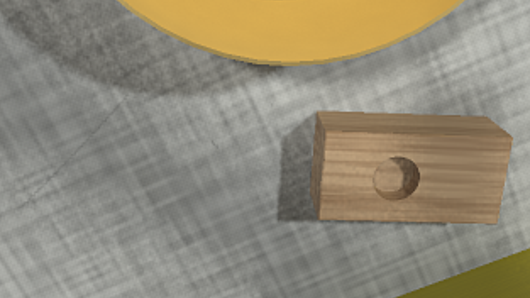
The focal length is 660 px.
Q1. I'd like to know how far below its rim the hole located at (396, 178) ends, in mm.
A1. 8mm

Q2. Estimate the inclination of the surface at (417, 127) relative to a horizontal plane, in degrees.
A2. 89°

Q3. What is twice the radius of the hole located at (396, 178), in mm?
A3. 17mm

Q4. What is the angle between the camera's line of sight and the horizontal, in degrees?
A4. 70°

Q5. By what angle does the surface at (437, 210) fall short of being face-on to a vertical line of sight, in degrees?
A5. 0°

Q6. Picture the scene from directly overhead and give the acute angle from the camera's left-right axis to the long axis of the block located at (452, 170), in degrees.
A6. 3°

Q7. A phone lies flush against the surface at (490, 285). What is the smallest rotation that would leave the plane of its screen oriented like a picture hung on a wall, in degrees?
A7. 0°

